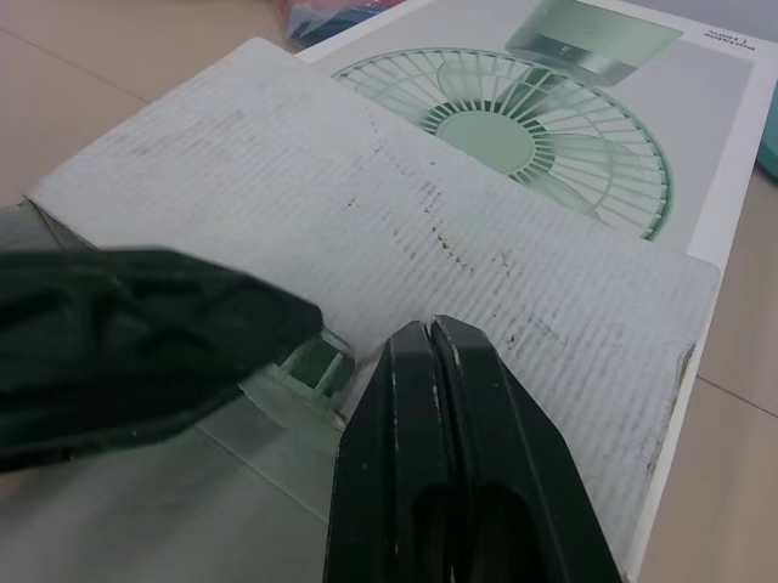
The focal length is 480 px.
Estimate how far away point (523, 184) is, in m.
0.14
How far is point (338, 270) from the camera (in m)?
0.11
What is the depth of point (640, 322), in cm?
10.7
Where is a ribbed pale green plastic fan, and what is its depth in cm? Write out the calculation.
Position in the image: (543, 128)
Edge pixels: (396, 52), (670, 193)
Span in the image = √((670 − 396)² + (193 − 52)²) = 308 px
Physical span ≈ 10.4 cm
Distance = focal length × physical span / span in the image = 480 × 10.4 / 308 = 16.2 cm
